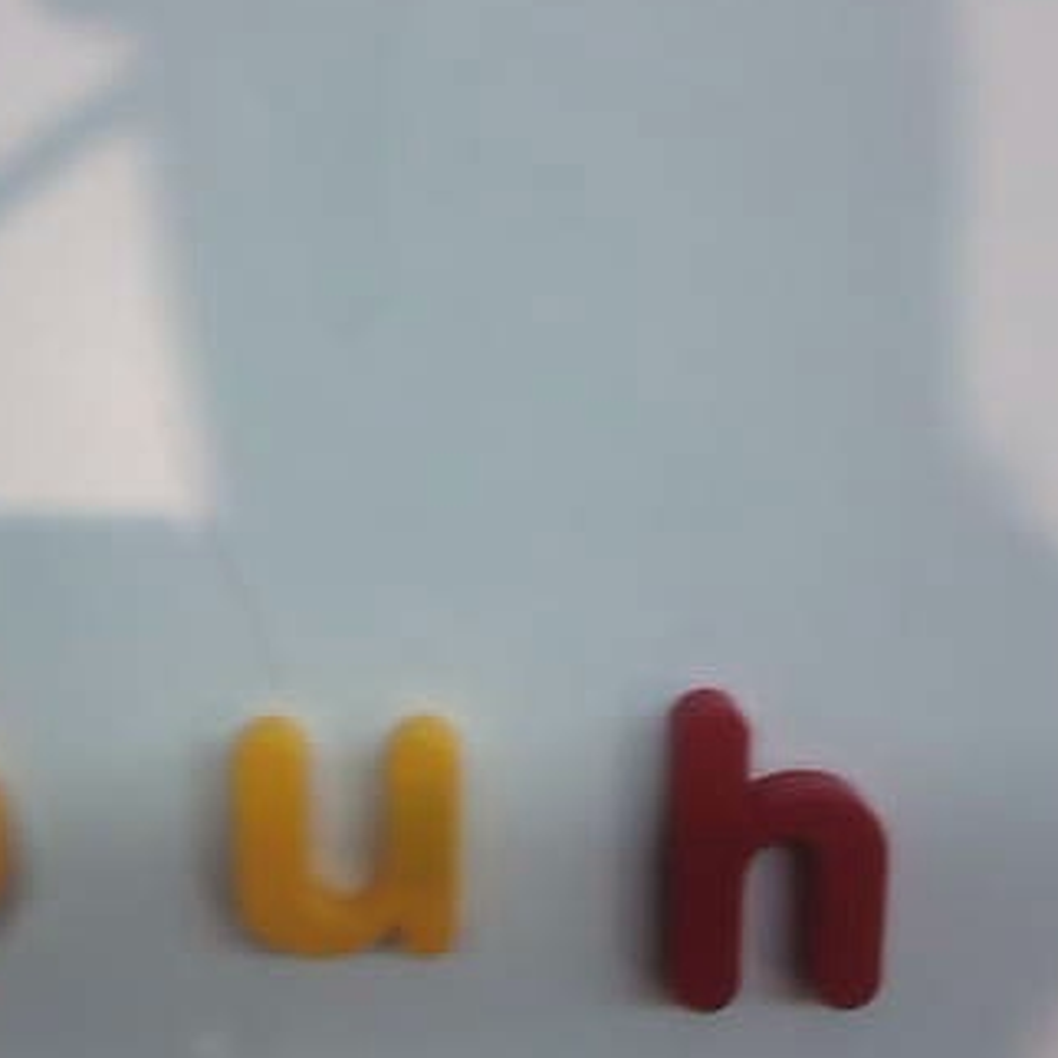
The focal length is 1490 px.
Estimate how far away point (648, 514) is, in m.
0.141
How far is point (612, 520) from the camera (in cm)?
14.1
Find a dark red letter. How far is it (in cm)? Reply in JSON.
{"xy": [727, 813], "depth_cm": 14.3}
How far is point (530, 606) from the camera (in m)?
0.144
